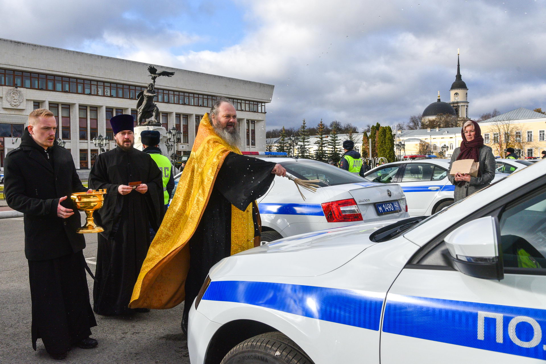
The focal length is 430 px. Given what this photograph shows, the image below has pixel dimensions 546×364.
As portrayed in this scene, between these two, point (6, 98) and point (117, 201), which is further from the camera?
point (6, 98)

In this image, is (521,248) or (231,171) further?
(231,171)

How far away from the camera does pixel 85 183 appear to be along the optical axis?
138 ft

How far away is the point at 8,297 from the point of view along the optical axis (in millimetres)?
4719

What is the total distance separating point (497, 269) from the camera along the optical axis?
54.4 inches

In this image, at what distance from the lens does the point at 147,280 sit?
134 inches

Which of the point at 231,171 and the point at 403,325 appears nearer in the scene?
the point at 403,325

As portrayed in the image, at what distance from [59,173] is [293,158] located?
119 inches

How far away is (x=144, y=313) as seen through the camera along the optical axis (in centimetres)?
443

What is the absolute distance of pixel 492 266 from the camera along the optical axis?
1.38 meters

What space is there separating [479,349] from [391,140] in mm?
55669

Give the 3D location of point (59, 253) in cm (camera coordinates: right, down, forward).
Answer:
(-169, 57, 336)

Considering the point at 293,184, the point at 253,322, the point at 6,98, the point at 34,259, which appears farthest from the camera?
the point at 6,98

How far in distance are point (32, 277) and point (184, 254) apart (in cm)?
116

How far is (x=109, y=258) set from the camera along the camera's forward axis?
4270 millimetres

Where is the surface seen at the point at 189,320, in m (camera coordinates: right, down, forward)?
(-0.47, 0.78, 2.40)

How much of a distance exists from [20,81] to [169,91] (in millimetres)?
20678

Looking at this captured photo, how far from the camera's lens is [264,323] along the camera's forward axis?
76.4 inches

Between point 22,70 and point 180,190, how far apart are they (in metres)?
58.3

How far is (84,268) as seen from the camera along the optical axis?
362 cm

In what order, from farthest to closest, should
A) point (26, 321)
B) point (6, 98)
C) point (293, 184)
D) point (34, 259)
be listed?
point (6, 98) > point (293, 184) > point (26, 321) > point (34, 259)

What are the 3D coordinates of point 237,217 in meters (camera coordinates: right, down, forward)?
(-0.30, 0.30, 3.58)

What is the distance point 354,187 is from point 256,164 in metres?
1.70
